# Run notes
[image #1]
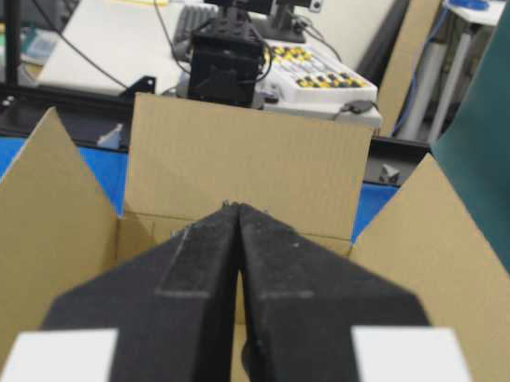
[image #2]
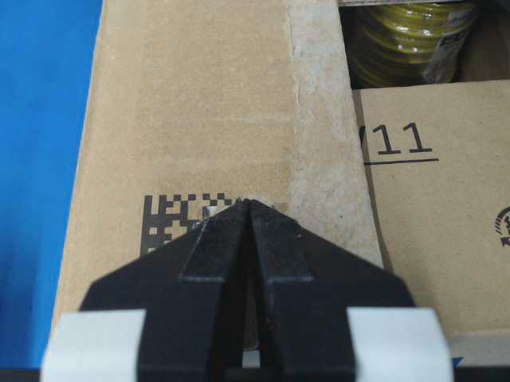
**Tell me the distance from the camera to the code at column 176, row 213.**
0.164 m

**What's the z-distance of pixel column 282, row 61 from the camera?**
0.192 m

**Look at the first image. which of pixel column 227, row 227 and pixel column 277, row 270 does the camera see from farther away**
pixel column 227, row 227

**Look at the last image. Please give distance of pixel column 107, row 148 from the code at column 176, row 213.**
0.037 m

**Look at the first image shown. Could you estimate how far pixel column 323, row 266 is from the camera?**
0.109 m

